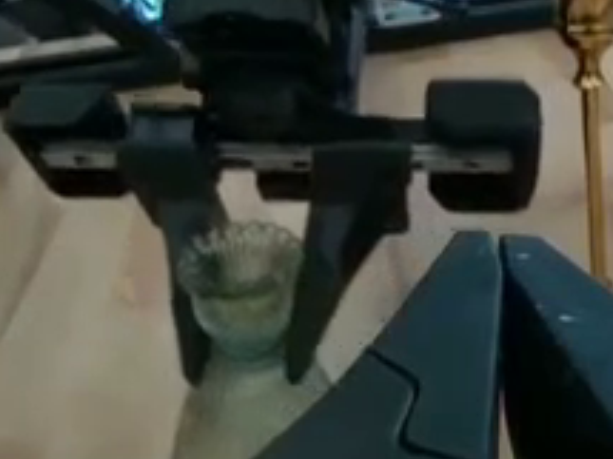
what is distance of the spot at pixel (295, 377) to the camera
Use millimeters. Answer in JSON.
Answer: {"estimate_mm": 297}
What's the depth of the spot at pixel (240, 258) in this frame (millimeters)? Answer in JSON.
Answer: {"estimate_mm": 289}
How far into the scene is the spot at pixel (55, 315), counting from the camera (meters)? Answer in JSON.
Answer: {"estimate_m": 0.469}
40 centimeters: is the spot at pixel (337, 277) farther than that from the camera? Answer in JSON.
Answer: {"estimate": false}
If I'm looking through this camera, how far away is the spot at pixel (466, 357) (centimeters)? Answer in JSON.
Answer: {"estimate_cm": 7.4}
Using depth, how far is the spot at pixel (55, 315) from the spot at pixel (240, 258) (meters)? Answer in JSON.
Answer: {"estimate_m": 0.207}
